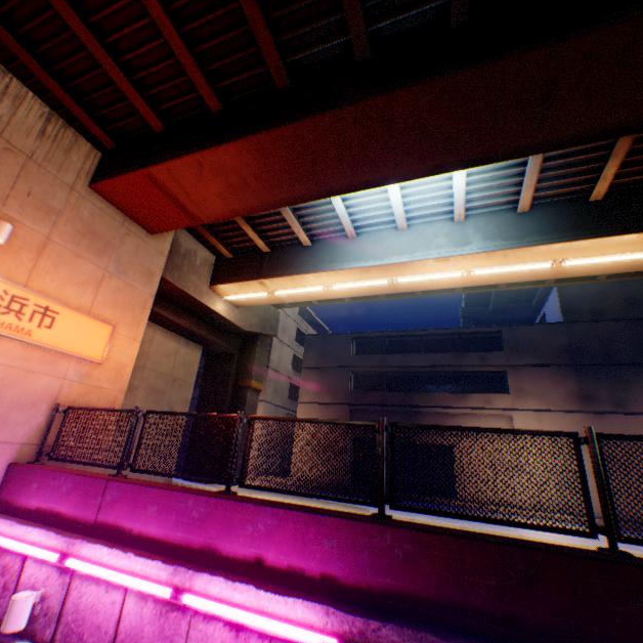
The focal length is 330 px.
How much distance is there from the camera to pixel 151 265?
10361 millimetres

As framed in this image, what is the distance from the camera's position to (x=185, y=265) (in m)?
12.3

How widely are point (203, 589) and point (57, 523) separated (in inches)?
136

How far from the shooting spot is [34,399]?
7.24 m

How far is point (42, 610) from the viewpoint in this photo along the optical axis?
5145 millimetres

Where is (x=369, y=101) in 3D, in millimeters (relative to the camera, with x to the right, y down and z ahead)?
(867, -4012, 5994)

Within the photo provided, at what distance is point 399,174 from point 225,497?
7.22 metres

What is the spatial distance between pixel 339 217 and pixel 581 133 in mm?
6278

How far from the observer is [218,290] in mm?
13754

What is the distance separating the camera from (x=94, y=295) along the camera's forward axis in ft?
28.3

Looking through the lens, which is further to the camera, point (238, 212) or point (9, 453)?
point (238, 212)

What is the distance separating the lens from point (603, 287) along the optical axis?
22651mm

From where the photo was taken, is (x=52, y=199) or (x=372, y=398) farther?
(x=372, y=398)

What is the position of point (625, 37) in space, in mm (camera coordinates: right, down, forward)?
(4432, -4152, 4811)

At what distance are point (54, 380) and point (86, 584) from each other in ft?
14.9

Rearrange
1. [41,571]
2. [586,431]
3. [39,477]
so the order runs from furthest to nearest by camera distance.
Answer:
1. [39,477]
2. [41,571]
3. [586,431]

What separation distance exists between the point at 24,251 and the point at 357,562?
8.95 meters

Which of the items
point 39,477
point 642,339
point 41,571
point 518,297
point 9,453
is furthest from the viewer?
point 518,297

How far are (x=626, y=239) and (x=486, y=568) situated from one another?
31.4 ft

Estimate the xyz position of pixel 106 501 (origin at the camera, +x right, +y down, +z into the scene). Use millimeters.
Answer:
(-3659, 3060, 5566)

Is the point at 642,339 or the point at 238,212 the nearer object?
the point at 238,212

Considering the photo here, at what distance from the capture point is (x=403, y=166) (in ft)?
23.7

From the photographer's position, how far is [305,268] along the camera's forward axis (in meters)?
12.0
